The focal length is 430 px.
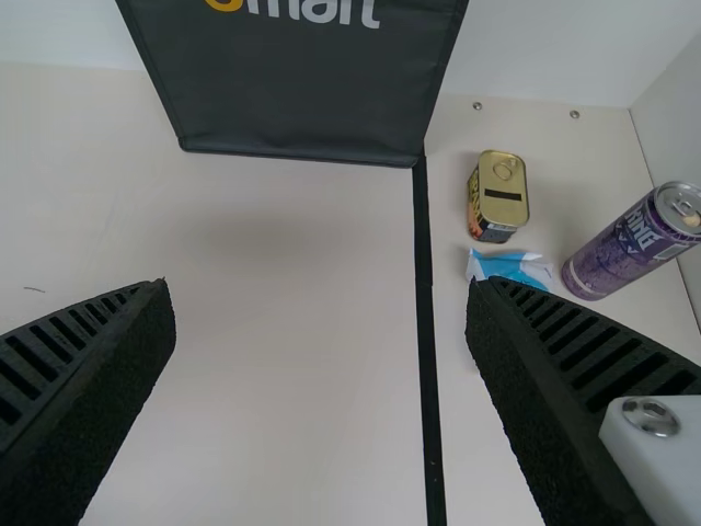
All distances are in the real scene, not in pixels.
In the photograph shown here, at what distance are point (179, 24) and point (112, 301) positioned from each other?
1.198ft

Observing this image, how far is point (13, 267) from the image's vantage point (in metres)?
0.447

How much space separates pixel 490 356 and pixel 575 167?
1.803 feet

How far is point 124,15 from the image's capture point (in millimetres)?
366

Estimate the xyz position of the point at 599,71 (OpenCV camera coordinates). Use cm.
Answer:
(32.8, -25.2, 56.1)

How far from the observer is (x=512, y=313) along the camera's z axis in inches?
3.73

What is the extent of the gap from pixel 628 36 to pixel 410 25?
1.084 ft

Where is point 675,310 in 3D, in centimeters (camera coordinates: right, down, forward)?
(36.8, 5.4, 48.3)

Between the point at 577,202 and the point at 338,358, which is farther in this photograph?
the point at 577,202

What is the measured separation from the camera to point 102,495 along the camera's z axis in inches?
14.42

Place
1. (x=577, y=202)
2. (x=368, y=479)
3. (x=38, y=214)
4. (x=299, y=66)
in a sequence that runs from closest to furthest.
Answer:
1. (x=368, y=479)
2. (x=299, y=66)
3. (x=38, y=214)
4. (x=577, y=202)

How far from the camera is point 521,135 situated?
0.577 m

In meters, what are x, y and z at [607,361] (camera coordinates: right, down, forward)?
(0.047, 0.018, 0.078)

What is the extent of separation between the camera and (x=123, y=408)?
0.283 feet

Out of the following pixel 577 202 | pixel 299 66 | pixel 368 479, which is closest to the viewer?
pixel 368 479

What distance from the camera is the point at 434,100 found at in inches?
17.47

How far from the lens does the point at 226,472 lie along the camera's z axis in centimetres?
38.1

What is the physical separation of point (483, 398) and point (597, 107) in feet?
1.502

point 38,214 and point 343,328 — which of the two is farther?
point 38,214

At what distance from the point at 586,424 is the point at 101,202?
1.768ft

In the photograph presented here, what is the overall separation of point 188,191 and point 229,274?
0.120 metres

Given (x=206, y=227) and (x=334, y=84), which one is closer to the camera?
(x=334, y=84)

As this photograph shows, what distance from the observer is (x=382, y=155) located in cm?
52.4
